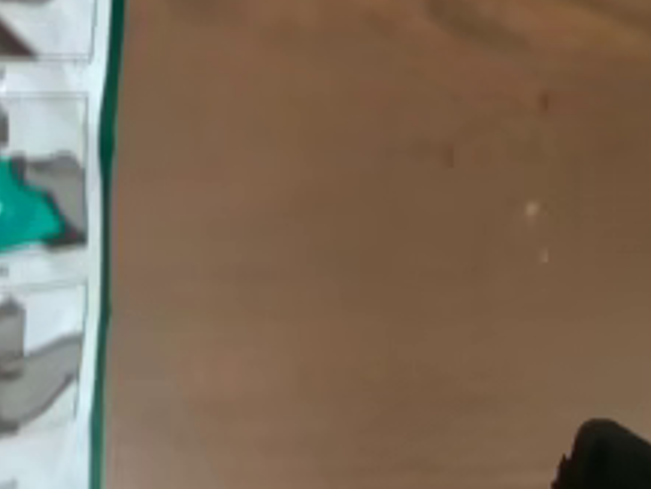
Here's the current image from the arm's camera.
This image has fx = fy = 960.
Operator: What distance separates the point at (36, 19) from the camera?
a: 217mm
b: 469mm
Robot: a
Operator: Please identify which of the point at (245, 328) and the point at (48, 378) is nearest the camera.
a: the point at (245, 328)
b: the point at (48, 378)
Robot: b
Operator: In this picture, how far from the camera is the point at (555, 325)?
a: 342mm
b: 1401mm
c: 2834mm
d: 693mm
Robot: a
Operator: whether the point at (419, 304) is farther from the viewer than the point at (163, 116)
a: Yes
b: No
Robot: a
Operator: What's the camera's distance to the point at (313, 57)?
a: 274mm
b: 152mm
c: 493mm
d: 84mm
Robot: a
